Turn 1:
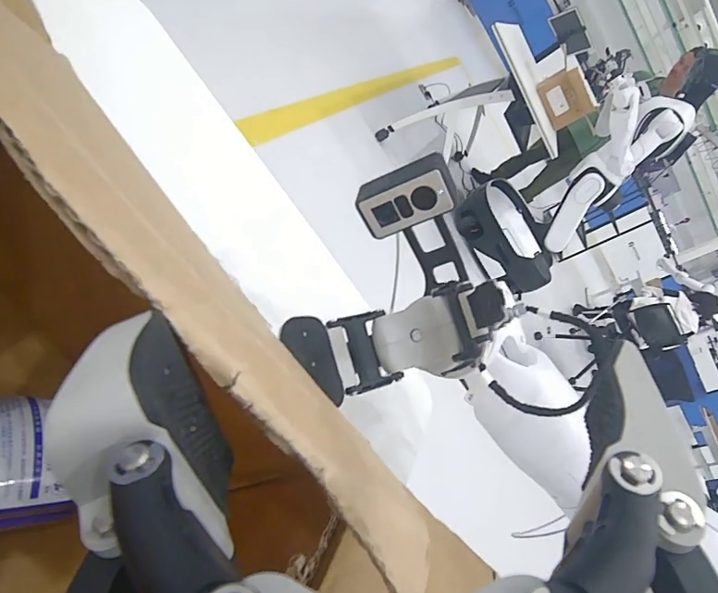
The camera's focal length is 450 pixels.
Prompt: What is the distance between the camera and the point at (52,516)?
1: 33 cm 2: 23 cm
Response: 2

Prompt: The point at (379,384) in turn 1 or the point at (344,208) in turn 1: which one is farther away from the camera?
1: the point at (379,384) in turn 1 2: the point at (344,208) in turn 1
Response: 2

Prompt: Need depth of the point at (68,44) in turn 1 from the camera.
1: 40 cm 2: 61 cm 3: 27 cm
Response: 1

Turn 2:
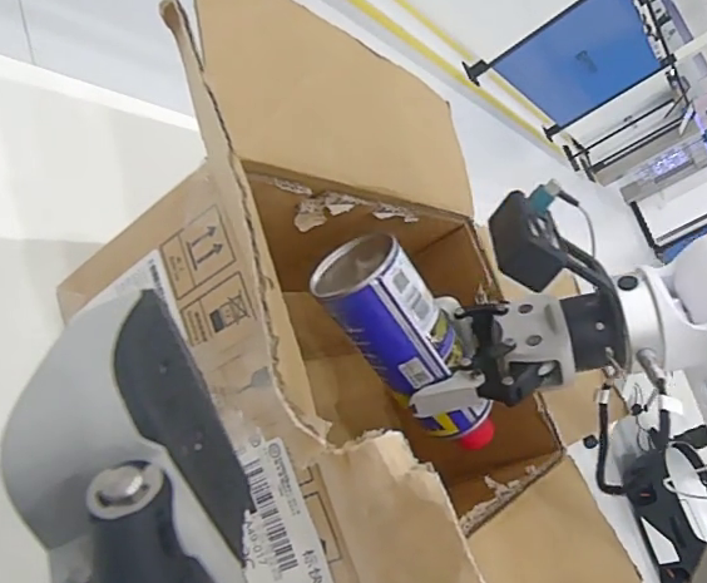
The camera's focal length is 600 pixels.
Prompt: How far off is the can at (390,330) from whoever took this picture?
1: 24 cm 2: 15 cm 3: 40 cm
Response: 3

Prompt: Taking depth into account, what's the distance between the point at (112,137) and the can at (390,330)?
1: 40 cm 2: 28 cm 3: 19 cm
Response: 2

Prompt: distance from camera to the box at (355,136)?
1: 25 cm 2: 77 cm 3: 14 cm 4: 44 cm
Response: 4

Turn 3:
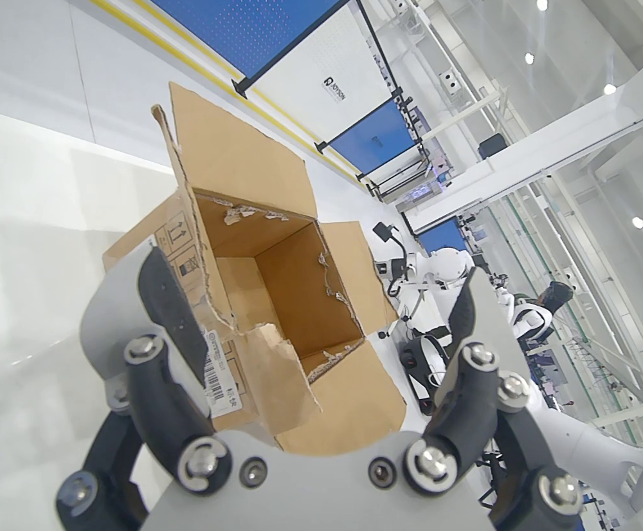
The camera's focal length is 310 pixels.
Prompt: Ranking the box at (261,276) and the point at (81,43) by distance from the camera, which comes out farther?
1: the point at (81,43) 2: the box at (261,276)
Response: 1

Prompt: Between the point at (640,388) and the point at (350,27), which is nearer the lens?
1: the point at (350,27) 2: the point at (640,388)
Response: 1

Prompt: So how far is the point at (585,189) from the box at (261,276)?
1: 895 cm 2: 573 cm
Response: 1

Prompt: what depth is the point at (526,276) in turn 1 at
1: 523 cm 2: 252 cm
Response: 2

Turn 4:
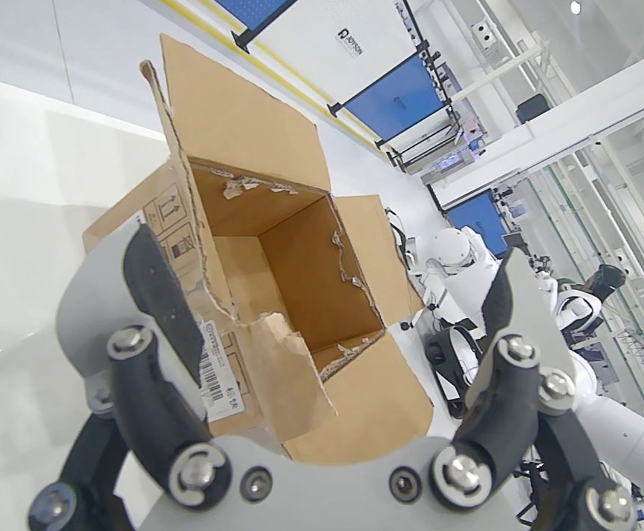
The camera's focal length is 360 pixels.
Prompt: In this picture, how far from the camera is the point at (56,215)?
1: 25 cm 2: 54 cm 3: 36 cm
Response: 3

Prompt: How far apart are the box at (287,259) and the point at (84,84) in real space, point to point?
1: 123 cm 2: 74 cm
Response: 1

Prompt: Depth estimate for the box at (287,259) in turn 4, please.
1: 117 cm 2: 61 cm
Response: 2

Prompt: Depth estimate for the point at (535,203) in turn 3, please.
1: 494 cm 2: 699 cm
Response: 2

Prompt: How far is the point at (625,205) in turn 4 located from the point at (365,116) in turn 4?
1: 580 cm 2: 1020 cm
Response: 1

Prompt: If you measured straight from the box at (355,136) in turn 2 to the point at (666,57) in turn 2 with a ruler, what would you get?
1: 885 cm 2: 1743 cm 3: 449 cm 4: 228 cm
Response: 3

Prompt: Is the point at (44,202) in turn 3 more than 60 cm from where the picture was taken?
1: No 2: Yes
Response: 1

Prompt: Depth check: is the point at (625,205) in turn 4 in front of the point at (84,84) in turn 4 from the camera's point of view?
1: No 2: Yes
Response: 1

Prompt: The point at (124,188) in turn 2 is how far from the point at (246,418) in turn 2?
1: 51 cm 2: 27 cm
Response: 2

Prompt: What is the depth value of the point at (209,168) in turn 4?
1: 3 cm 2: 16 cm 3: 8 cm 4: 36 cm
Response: 4

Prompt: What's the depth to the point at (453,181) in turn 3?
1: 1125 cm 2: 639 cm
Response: 2

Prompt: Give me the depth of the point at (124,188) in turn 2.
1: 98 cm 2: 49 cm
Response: 2

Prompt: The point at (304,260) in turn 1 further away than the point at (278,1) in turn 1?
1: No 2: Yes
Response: 1

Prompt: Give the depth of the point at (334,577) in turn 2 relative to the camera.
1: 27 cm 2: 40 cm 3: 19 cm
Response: 1

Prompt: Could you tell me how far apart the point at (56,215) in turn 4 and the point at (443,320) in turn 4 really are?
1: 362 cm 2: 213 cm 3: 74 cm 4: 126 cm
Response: 1

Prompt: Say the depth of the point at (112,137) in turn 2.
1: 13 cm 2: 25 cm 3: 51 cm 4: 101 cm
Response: 3

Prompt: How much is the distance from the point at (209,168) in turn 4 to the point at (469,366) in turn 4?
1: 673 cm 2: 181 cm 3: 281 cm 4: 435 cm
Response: 3

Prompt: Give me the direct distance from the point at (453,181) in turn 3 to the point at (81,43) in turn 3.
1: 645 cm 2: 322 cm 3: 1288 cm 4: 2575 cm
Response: 1

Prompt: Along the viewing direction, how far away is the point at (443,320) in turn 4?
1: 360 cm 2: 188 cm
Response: 1

